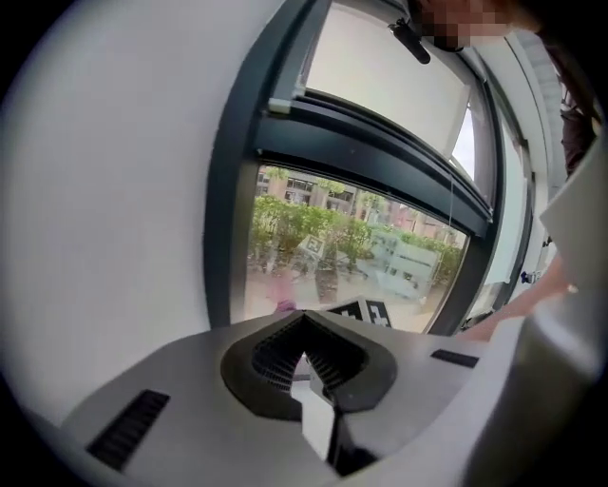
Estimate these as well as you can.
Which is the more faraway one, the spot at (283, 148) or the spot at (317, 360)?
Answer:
the spot at (283, 148)
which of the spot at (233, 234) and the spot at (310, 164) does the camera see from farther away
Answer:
the spot at (310, 164)
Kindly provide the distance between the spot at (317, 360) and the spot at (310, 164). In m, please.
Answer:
about 0.280 metres
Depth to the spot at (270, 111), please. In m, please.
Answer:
about 0.170 metres
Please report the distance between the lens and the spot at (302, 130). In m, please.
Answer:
about 0.186 metres
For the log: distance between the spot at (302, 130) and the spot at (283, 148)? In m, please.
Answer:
about 0.041 metres
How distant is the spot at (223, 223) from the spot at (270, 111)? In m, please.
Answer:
about 0.182 metres
